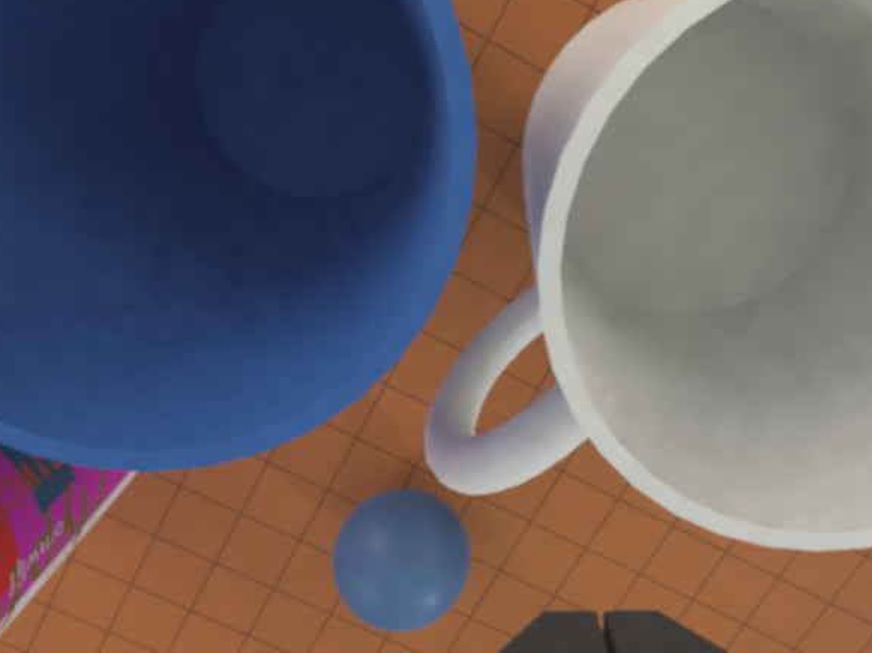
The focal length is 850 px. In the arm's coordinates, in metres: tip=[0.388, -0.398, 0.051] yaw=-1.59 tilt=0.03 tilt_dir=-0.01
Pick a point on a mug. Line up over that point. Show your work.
Mug: at (827, 242)
Where the gripper would land: (567, 437)
Error right in the picture ≈ 0.071 m
Error up in the picture ≈ 0.012 m
Picture right, in the arm's axes = (cos(yaw), sin(yaw)) = (cos(-1.59), sin(-1.59)) = (-0.019, -1.000)
Picture up, in the arm's axes = (-sin(yaw), cos(yaw)) = (1.000, -0.019)
Move = error right * picture right + error up * picture up = 0.071 * (-0.019, -1.000) + 0.012 * (1.000, -0.019) = (0.011, -0.071) m
Target = tip + move = (0.388, -0.398) + (0.011, -0.071) = (0.399, -0.469) m
Length of the move = sqrt(0.011^2 + (-0.071)^2) = 0.072 m
Lined up already (within 0.02 m)? 0.072 >= 0.02, so no
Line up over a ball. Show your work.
Ball: at (401, 560)
Where the gripper would land: (567, 437)
Error right in the picture ≈ -0.036 m
Error up in the picture ≈ -0.062 m
Picture right, in the arm's axes = (cos(yaw), sin(yaw)) = (cos(-1.59), sin(-1.59)) = (-0.019, -1.000)
Picture up, in the arm's axes = (-sin(yaw), cos(yaw)) = (1.000, -0.019)
Move = error right * picture right + error up * picture up = -0.036 * (-0.019, -1.000) + (-0.062) * (1.000, -0.019) = (-0.061, 0.037) m
Target = tip + move = (0.388, -0.398) + (-0.061, 0.037) = (0.327, -0.361) m
Length of the move = sqrt((-0.061)^2 + 0.037^2) = 0.071 m
Lined up already (within 0.02 m)? 0.071 >= 0.02, so no
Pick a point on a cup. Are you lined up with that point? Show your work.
Cup: at (164, 182)
Where the gripper would land: (567, 437)
Error right in the picture ≈ -0.083 m
Error up in the picture ≈ 0.031 m
Picture right, in the arm's axes = (cos(yaw), sin(yaw)) = (cos(-1.59), sin(-1.59)) = (-0.019, -1.000)
Picture up, in the arm's axes = (-sin(yaw), cos(yaw)) = (1.000, -0.019)
Move = error right * picture right + error up * picture up = -0.083 * (-0.019, -1.000) + 0.031 * (1.000, -0.019) = (0.033, 0.082) m
Target = tip + move = (0.388, -0.398) + (0.033, 0.082) = (0.421, -0.316) m
Length of the move = sqrt(0.033^2 + 0.082^2) = 0.088 m
Lined up (within 0.02 m)? 0.088 >= 0.02, so no
